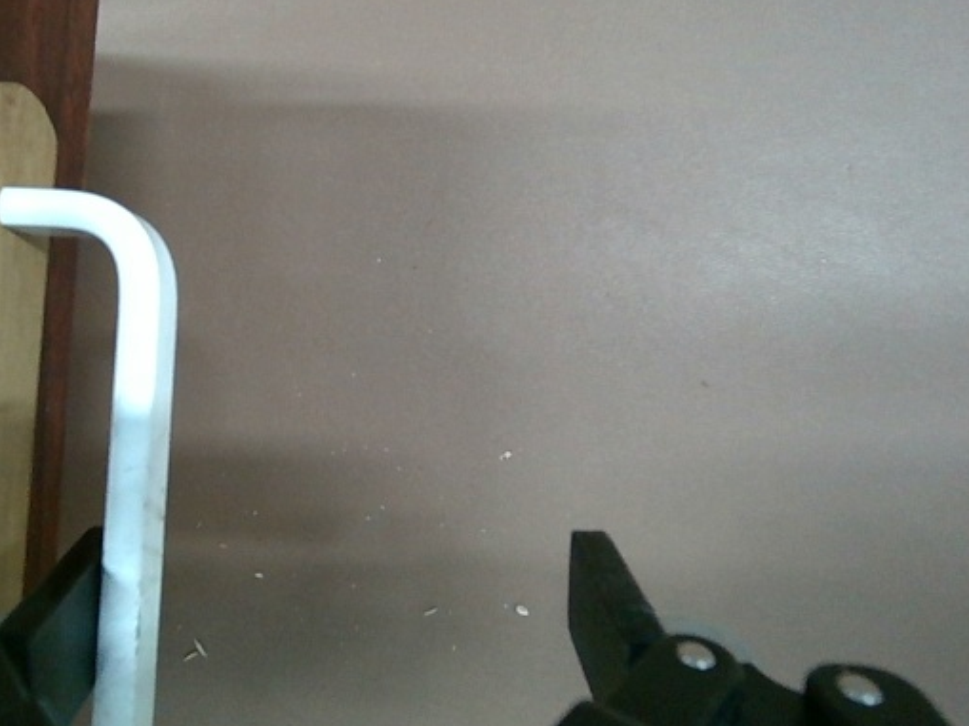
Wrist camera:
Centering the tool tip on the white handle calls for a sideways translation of 3.9 cm left.
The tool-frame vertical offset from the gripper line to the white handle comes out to 1.0 cm down.
